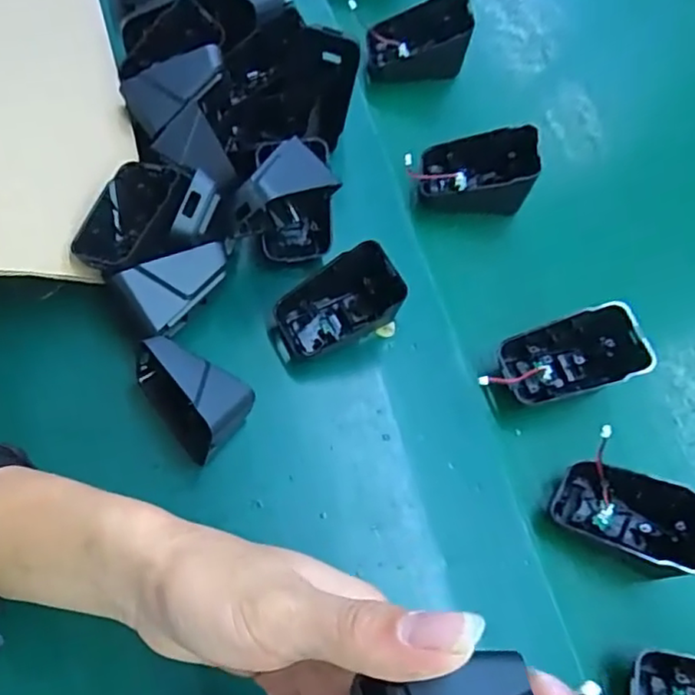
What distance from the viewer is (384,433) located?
358 mm

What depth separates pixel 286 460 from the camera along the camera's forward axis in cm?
34.2

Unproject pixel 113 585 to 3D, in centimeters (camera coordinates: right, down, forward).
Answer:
(-8.9, 9.1, 20.9)

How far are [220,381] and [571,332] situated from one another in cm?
20.2

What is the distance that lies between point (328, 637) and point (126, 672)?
6.58 inches

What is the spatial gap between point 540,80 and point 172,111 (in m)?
0.280

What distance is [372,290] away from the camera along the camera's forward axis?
0.365m

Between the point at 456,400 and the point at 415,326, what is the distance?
0.168ft

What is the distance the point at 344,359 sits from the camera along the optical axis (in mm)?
380

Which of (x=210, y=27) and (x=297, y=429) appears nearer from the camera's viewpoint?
(x=297, y=429)

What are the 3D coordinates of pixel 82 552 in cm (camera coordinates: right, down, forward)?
(-10.3, 8.0, 21.4)

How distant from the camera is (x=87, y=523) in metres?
0.215

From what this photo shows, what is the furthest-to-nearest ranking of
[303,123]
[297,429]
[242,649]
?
[303,123] → [297,429] → [242,649]

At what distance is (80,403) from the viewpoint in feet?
1.163

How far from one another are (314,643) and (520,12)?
53.5cm

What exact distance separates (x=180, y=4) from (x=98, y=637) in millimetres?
402

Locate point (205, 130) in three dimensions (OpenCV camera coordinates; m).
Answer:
(-0.093, -0.131, 0.394)

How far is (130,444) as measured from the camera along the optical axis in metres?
0.342

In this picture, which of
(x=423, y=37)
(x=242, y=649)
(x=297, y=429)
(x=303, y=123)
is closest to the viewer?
(x=242, y=649)

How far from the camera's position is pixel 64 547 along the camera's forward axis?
0.217 m

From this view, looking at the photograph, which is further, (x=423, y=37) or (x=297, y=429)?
(x=423, y=37)

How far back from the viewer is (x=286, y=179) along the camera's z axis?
1.121 feet
